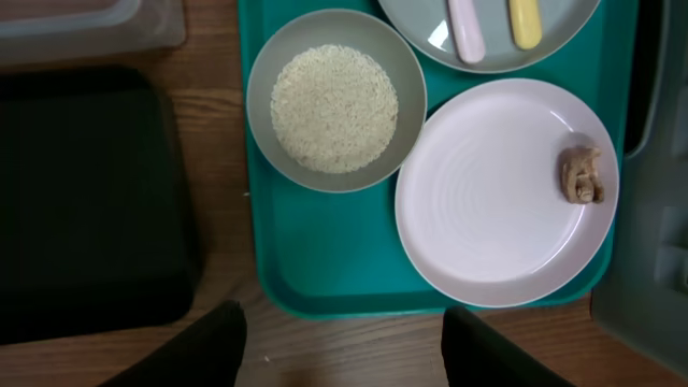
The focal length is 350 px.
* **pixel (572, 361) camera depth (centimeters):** 33
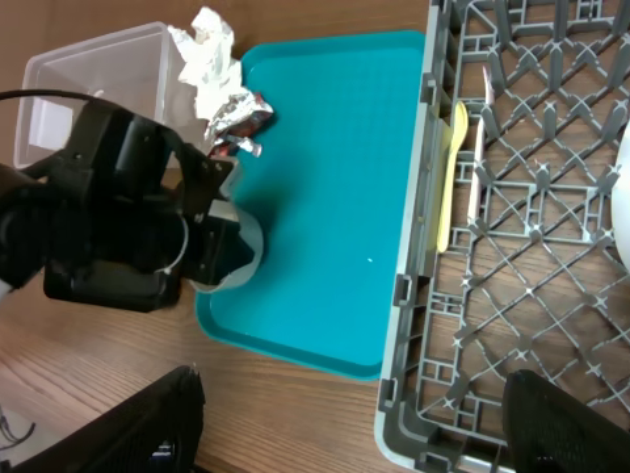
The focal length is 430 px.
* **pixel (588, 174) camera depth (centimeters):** 38
